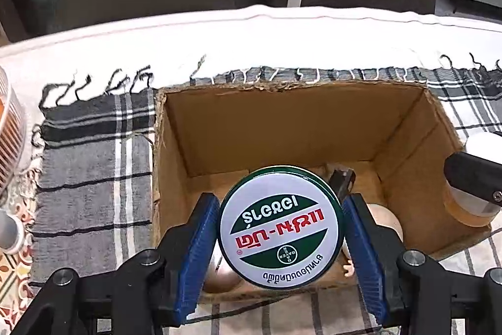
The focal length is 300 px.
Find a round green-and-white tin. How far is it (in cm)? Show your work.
Pixel: (282, 219)
Endpoints: (218, 227), (343, 227)
Span in pixels = 343 - 218 = 125 px
True span ~ 4.6 cm
Distance = focal length * true span / span in pixels = 300 * 4.6 / 125 = 11.0 cm
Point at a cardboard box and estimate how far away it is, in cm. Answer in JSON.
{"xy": [392, 132], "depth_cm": 31.4}
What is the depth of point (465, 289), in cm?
6.2
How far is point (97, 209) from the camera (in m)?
0.293
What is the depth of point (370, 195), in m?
0.340
